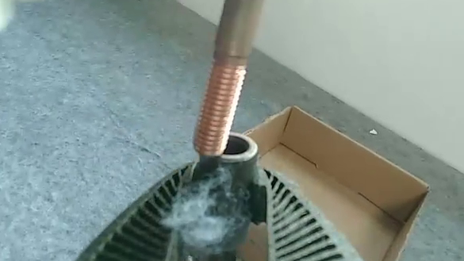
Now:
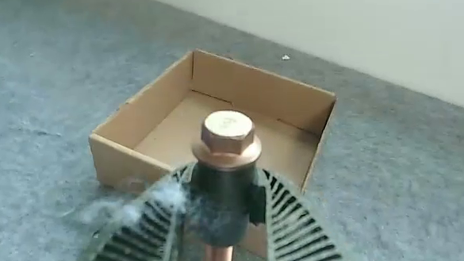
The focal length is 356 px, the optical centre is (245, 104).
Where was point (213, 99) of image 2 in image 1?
[298, 157]
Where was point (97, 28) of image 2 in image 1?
[203, 65]
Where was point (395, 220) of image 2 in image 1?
out of view
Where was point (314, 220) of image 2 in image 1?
on the gripper
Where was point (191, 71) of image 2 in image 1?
[284, 125]
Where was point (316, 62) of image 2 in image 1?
[405, 144]
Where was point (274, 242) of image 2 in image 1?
on the gripper
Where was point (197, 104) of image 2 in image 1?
[282, 157]
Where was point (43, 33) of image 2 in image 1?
[159, 60]
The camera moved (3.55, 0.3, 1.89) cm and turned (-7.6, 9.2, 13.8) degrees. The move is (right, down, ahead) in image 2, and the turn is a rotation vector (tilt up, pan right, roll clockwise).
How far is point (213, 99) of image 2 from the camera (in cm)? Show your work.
Match in image 1: (298, 157)
Lens distortion: small
Without the rotation = (298, 157) rotated by (7.6, -9.2, -13.8) degrees = (246, 102)
Disparity in x = 246 - 213 = 33 px
Pixels from centre = 246 - 245 = 1 px
Depth = (focal length * move right - pixels from centre * move ahead) / disparity = (356 * 3.55 - 1 * 1.89) / 33 = (1263.8 - 1.89) / 33 = 1261.91 / 33 = 38.2 cm
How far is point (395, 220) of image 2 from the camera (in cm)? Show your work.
Match in image 1: out of view, so can't triangulate
Depth: about 29.3 cm
